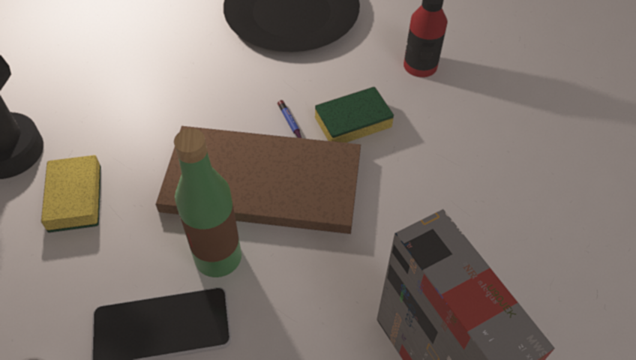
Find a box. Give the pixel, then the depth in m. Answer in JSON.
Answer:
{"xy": [278, 179], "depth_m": 0.845}

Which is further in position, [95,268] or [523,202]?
[523,202]

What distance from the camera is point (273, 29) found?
3.419 ft

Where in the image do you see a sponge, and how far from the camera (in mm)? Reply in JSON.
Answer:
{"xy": [354, 115], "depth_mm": 903}

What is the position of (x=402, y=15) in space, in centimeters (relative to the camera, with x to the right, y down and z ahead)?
(14.3, -27.9, 107.2)

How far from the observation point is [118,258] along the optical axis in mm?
797

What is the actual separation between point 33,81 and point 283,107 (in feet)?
1.29

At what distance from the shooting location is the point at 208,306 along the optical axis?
75.1cm

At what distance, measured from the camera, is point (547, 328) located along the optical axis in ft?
2.45

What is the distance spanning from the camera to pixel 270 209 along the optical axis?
0.82 meters

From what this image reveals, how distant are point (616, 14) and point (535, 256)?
1.714ft

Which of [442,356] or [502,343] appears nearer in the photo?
[502,343]

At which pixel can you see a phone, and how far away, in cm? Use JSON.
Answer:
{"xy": [162, 326], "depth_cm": 73.6}

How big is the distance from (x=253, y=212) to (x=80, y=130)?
0.30 m

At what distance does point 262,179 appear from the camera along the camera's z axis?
84.4 centimetres

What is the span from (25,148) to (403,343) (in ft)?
1.83

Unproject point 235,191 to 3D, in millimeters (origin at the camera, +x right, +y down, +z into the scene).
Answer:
(-109, 15, 833)

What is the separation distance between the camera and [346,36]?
1040 millimetres

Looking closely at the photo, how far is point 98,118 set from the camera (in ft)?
3.06

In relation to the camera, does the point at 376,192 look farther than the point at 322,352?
Yes
